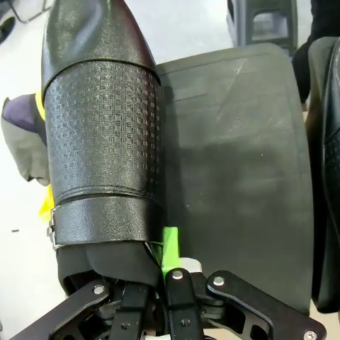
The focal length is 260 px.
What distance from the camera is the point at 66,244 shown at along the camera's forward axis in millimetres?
112

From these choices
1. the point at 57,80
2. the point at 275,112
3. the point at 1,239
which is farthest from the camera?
the point at 1,239

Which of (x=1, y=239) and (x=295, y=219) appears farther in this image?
(x=1, y=239)

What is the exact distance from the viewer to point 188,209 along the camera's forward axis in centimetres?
21.6

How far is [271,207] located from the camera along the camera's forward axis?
19.7cm

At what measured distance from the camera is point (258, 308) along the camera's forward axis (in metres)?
0.080

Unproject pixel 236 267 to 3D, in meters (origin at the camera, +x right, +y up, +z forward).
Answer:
(0.059, -0.086, 0.212)

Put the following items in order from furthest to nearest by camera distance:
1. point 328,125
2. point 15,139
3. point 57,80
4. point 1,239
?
point 1,239, point 15,139, point 328,125, point 57,80

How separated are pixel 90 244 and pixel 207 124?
0.436 ft

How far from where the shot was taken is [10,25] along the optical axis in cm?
194.0

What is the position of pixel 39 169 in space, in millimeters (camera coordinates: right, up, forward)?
(-385, 4, 697)

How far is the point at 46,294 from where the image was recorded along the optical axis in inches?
55.79

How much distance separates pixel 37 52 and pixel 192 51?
127.7cm

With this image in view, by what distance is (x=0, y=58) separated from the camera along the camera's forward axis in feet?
6.218

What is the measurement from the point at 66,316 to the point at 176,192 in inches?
5.81

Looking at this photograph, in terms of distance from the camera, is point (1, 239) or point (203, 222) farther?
point (1, 239)

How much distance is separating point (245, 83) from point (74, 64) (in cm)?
12.9

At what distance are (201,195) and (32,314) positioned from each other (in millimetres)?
1874

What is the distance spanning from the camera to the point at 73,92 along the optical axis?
4.71 inches

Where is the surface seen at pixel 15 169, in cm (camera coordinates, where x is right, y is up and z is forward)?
(-111.0, 1.1, 161.7)

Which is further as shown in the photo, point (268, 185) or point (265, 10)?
point (265, 10)

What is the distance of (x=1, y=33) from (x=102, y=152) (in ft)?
9.387

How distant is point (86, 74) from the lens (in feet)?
0.394
